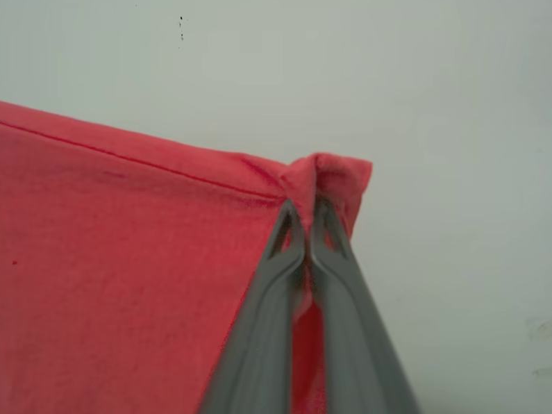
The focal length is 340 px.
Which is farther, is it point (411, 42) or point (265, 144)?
point (265, 144)

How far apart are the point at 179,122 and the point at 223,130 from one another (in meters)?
0.084

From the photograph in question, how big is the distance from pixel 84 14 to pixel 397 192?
60.8 centimetres

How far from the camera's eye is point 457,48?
0.411 metres

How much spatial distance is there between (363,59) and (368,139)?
11.4cm

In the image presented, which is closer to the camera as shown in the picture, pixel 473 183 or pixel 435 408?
pixel 473 183

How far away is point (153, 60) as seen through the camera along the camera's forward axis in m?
0.571

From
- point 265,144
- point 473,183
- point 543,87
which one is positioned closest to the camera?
point 543,87

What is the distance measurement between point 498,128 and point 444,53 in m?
0.124

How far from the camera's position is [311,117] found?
51.1cm

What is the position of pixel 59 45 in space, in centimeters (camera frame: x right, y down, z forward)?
(-39.6, -29.5, 62.5)

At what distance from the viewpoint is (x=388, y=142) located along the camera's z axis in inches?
19.02

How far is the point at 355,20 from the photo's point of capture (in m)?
0.442

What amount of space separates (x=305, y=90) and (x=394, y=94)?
0.129m

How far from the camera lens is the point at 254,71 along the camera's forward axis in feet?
1.703

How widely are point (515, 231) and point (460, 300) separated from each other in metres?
0.142

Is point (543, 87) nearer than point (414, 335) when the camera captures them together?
Yes

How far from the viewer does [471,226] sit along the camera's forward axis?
1.586 feet

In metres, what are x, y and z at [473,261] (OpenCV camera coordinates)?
(0.303, 0.084, 0.500)

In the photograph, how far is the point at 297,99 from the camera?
0.510m

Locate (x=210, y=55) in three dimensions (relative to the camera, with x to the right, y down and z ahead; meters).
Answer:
(-0.104, -0.240, 0.535)

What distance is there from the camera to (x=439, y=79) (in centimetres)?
43.1

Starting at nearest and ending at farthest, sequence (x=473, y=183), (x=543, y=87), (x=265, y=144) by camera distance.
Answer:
1. (x=543, y=87)
2. (x=473, y=183)
3. (x=265, y=144)
